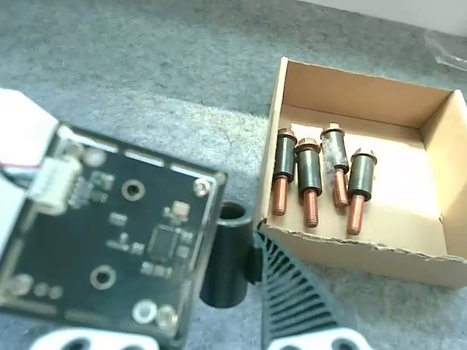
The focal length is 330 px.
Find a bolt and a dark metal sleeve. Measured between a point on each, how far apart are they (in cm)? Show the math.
Bolt: at (307, 149), depth: about 26.5 cm
Dark metal sleeve: at (224, 284), depth: about 11.1 cm
Offset across the image: about 8.2 cm
Depth offset = 26.5 - 11.1 = 15.4 cm
Straight-line distance = sqrt(offset across the image^2 + depth offset^2) = sqrt(8.2^2 + 15.4^2) = 17.4 cm
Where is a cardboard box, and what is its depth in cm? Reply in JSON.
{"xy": [412, 238], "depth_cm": 24.9}
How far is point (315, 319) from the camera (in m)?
0.082
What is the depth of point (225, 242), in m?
0.105
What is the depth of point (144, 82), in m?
0.311
